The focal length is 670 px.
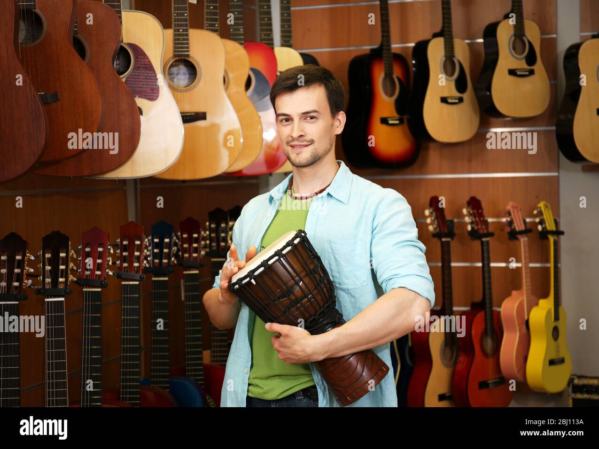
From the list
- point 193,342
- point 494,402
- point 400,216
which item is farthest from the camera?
point 494,402

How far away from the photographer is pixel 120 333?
3321 mm

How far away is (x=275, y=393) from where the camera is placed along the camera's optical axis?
1.77 metres

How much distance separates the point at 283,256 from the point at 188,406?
1.69 m

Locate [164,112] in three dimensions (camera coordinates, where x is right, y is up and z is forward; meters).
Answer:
(-0.57, 0.47, 2.82)

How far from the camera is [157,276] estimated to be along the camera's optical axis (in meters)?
3.08

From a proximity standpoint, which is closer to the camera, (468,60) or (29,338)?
(29,338)

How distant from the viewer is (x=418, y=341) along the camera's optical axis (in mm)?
3791

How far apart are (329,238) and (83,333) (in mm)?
1230

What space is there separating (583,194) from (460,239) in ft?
2.61

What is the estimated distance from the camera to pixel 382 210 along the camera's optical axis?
5.91ft

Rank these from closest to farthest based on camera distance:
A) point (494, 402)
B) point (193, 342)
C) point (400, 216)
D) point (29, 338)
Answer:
point (400, 216) → point (29, 338) → point (193, 342) → point (494, 402)

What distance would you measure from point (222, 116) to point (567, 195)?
230cm

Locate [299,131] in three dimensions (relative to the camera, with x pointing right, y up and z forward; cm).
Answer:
(0, 26, 185)

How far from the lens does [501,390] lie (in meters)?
3.98

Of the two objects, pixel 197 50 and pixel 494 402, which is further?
pixel 494 402

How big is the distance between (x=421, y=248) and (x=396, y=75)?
2435mm

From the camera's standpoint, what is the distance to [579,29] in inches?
161

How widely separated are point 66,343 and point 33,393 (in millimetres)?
274

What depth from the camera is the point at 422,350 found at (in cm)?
381

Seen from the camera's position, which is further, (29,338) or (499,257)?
(499,257)

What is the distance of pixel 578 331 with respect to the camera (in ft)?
13.6
